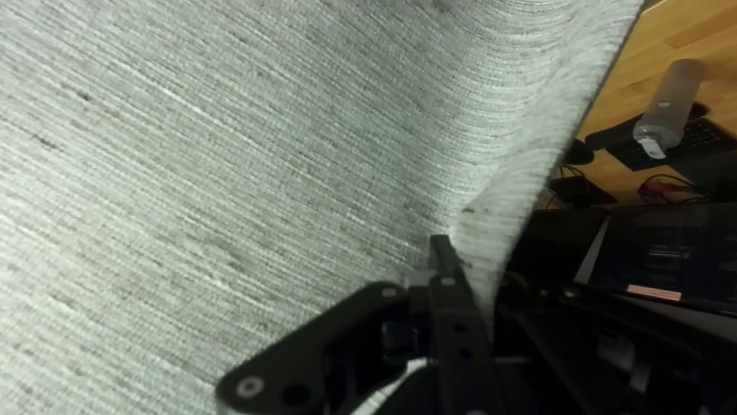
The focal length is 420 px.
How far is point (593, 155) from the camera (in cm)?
160.4
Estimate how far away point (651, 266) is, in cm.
130.4
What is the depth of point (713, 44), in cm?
92.8
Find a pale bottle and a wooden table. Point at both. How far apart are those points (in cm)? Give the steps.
Pale bottle: at (670, 104), depth ≈ 97.3 cm
Wooden table: at (690, 34), depth ≈ 93.6 cm
Gap in the image plane ≈ 14.5 cm
Depth gap = 97.3 − 93.6 = 3.7 cm
Straight-line distance = √(gap in the image plane² + depth gap²) = √(14.5² + 3.7²) = 15.0 cm
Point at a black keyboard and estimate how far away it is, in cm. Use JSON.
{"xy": [703, 139], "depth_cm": 121.5}
